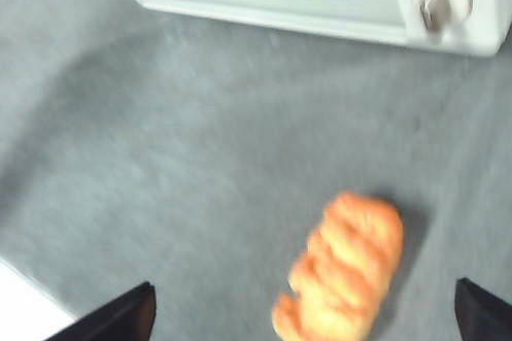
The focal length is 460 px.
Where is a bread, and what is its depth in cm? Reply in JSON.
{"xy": [339, 280], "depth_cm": 28.6}
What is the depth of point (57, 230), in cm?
44.4
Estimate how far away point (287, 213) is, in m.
0.358
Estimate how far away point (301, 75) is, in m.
0.403
